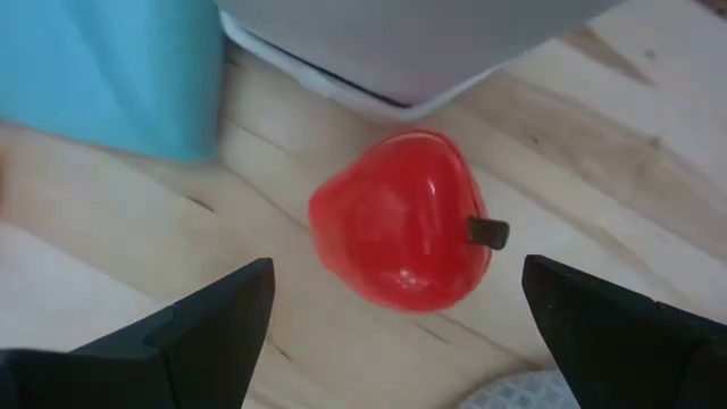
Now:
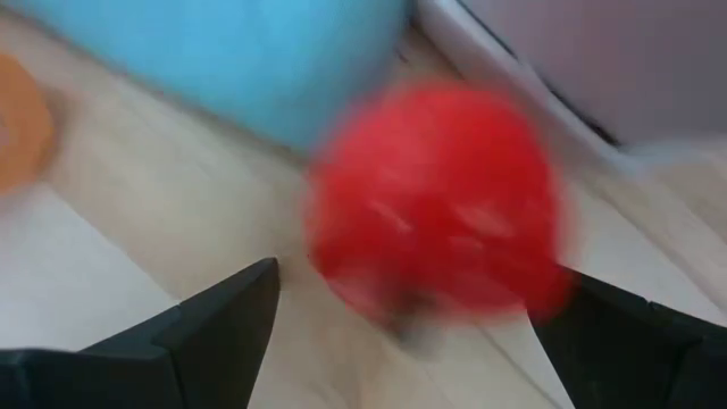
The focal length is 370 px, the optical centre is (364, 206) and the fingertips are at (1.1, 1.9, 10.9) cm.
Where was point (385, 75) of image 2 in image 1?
[224, 83]
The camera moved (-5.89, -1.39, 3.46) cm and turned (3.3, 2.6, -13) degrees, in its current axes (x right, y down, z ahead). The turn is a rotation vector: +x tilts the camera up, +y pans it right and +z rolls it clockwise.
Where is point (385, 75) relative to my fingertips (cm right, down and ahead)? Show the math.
In image 1: (224, 83)
Lens distortion: small
Without the rotation = (224, 83) rotated by (-3.3, -2.6, 13) degrees = (237, 74)
Disparity in x = 237 - 385 = -148 px
Pixels from centre = 237 - 364 = -127 px
Depth = (focal length * move right - pixels from centre * move ahead) / disparity = (370 * (-5.89) - (-127) * 3.46) / (-148) = (-2179.3 - (-439.42)) / (-148) = -1739.88 / (-148) = 11.8 cm
Right of the camera = (x - centre x) * depth / focal length = (385 - 364) * 11.8 / 370 = 0.7 cm
Down from the camera = (y - centre y) * depth / focal length = (75 - 206) * 11.8 / 370 = -4.2 cm
From the fingertips = (right, down, depth) - fingertips = (0.7, -4.2, 11.8) - (1.1, 1.9, 10.9) = (-0.4, -6.1, 0.9) cm
Between the fingers? no
